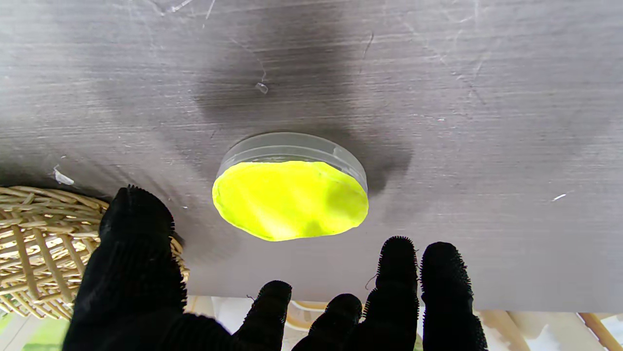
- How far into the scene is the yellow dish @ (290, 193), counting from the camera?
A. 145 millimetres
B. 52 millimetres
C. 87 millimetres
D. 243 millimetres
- A
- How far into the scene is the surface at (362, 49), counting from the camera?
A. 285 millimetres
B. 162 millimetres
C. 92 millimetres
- C
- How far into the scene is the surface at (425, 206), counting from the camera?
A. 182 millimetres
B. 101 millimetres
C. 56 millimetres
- A
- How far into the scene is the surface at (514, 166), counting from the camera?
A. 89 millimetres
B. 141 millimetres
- B
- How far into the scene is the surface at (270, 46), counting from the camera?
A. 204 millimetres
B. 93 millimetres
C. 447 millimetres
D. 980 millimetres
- B
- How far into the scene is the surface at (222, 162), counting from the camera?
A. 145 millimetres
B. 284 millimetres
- A
